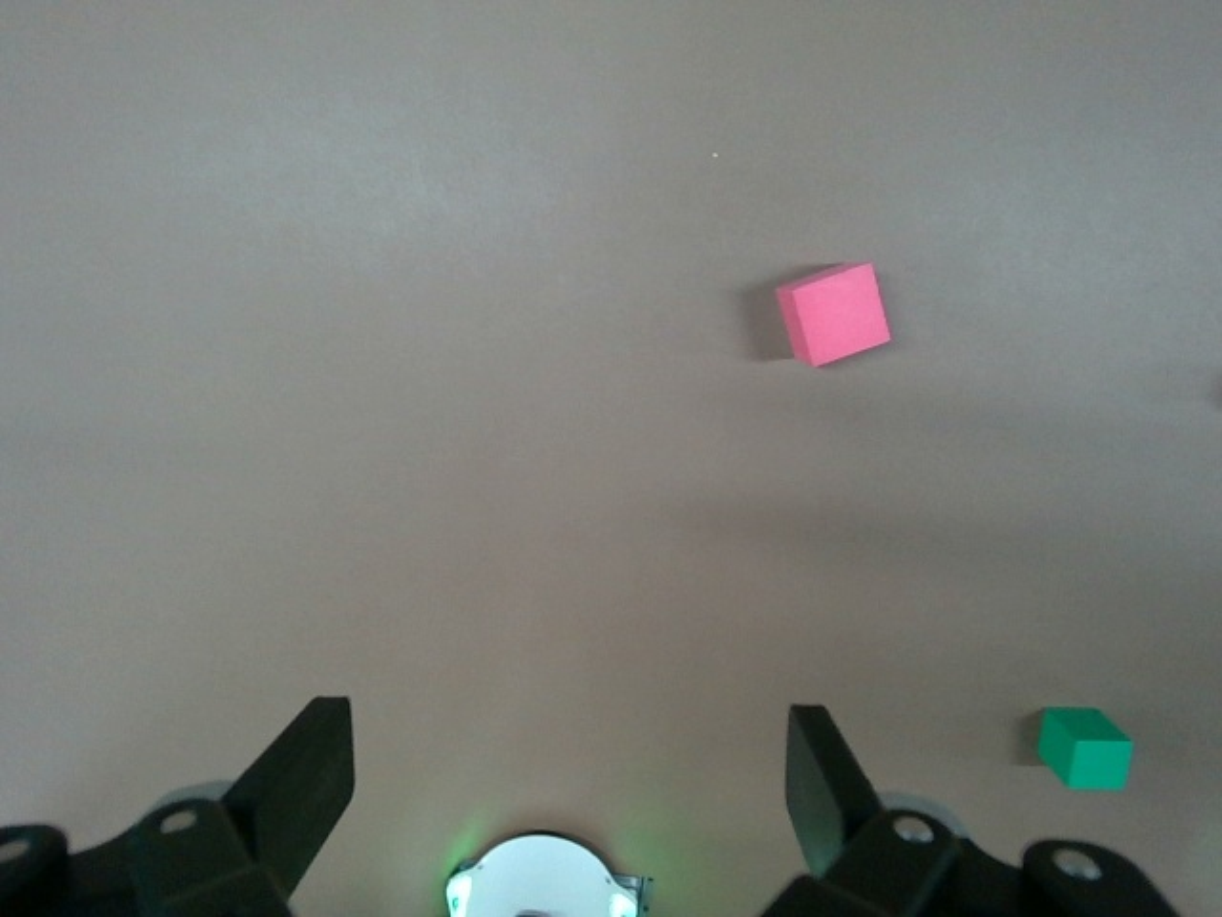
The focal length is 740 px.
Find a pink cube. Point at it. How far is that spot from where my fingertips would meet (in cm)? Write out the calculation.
Where the fingertips would meet: pixel (570, 746), depth ≈ 16.4 cm
Pink cube: pixel (833, 314), depth ≈ 53.6 cm
Ahead = object depth − fingertip depth = 53.6 − 16.4 = 37.2 cm
Right of the fingertips ≈ 16.7 cm
Down from the fingertips ≈ -17.3 cm
Straight-line distance = √(ahead² + right² + down²) = √(37.2² + 16.7² + (-17.3)²) = 44.3 cm
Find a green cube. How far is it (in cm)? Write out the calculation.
Position in the image: (1083, 746)
Edge pixels: (1082, 788), (1088, 708)
Span in pixels = √((1088 − 1082)² + (788 − 708)²) = 80 px
Real span ≈ 7.1 cm
Distance from the camera = focal length × real span / span in pixels = 740 × 7.1 / 80 = 65.7 cm
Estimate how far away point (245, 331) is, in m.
0.598
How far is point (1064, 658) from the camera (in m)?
0.666
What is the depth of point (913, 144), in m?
0.557
